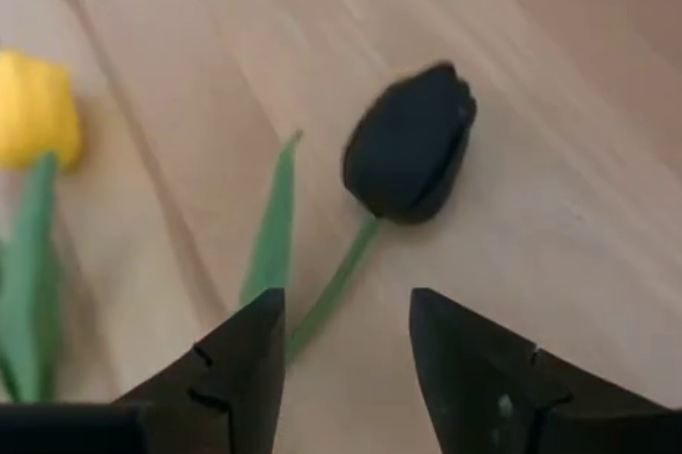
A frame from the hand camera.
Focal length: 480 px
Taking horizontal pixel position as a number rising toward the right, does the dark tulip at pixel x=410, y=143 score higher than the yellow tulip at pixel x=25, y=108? yes
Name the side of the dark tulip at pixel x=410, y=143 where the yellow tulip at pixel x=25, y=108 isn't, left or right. right
